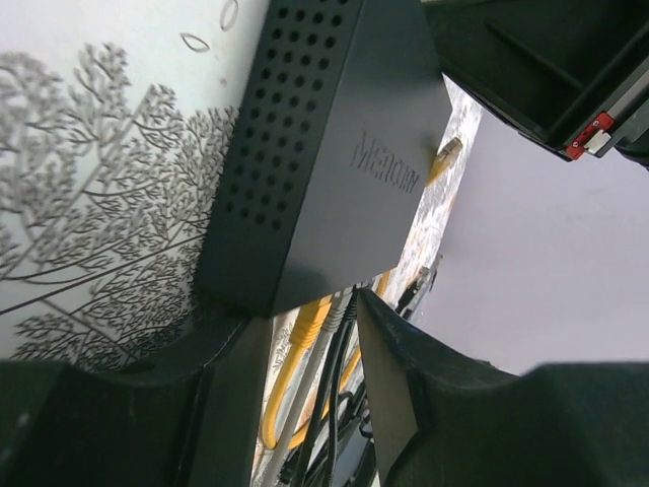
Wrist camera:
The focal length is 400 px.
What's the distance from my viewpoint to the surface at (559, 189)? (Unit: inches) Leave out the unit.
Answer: 24.4
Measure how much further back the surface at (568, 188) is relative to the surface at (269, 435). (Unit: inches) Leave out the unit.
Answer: 16.1
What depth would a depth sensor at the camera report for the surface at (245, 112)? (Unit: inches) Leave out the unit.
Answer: 4.0
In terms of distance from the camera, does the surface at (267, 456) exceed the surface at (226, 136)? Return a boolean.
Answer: true
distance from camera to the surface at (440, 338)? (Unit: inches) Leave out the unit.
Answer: 33.1
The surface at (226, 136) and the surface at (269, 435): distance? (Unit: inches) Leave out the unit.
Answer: 6.4
